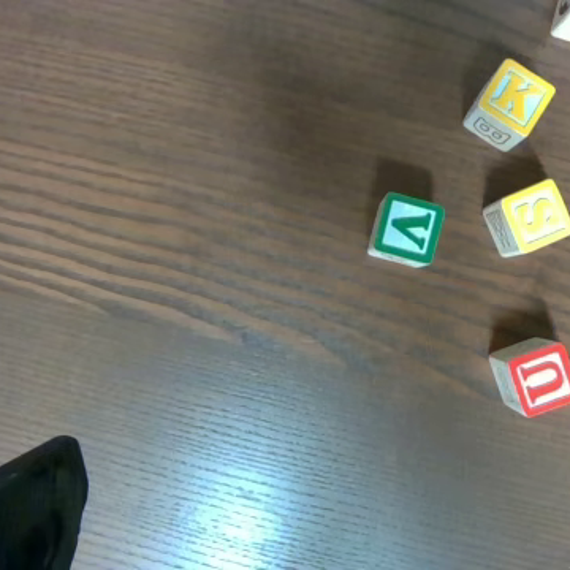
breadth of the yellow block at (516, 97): 3.1 cm
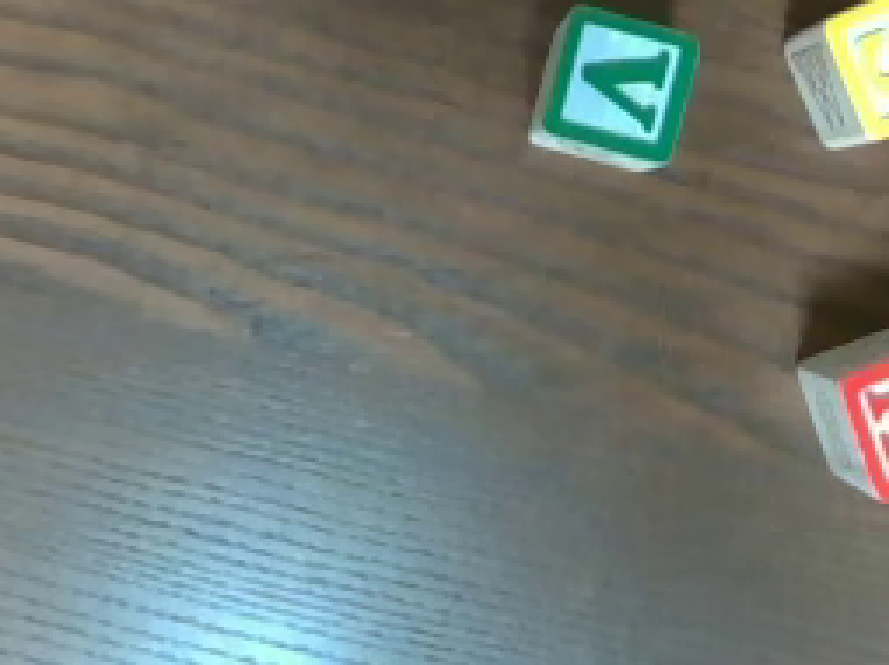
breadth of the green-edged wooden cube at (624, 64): 3.2 cm
